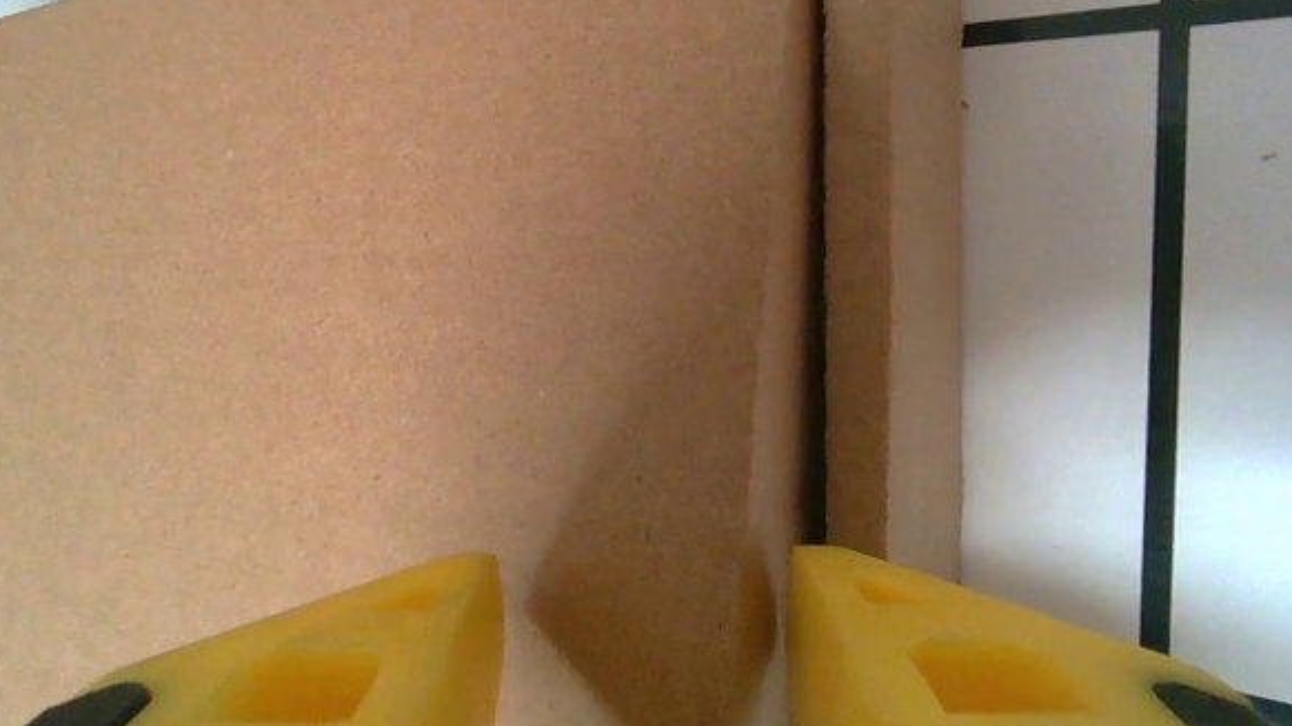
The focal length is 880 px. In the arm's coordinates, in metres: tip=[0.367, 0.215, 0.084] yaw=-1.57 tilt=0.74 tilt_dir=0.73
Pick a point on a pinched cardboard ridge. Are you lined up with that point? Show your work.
Pinched cardboard ridge: pixel (644, 620)
Spot straight below the gripper: (644, 597)
Error right in the image ≈ 0.000 m
Error up in the image ≈ -0.002 m
Image right, in the arm's axes = (cos(yaw), sin(yaw)) = (cos(-1.57), sin(-1.57)) = (0.001, -1.000)
Image up, in the arm's axes = (-sin(yaw), cos(yaw)) = (1.000, 0.001)
Move = error right × image right + error up × image up = 0.000 × (0.001, -1.000) + (-0.002) × (1.000, 0.001) = (-0.002, 0.000) m
New position = tip + move = (0.367, 0.215) + (-0.002, 0.000) = (0.365, 0.215) m
Distance to move = √((-0.002)² + 0.000²) = 0.002 m
Lined up (within 0.02 m)? 0.002 < 0.02, so yes
